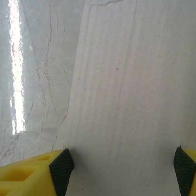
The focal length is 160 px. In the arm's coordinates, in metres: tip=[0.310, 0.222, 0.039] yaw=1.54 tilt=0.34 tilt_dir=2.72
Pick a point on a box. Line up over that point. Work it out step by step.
Box: pixel (155, 80)
Spot straight below the gripper: (118, 140)
Gap right in the picture: about 0.028 m
Gap up in the picture: about 0.043 m
Picture right, in the arm's axes = (cos(yaw), sin(yaw)) = (cos(1.54), sin(1.54)) = (0.031, 1.000)
Picture up, in the arm's axes = (-sin(yaw), cos(yaw)) = (-1.000, 0.031)
Move = gap right * picture right + gap up * picture up = 0.028 * (0.031, 1.000) + 0.043 * (-1.000, 0.031) = (-0.042, 0.029) m
New position = tip + move = (0.310, 0.222) + (-0.042, 0.029) = (0.268, 0.251) m
Distance to move = sqrt((-0.042)^2 + 0.029^2) = 0.051 m
Lined up already (within 0.02 m)? 0.051 >= 0.02, so no
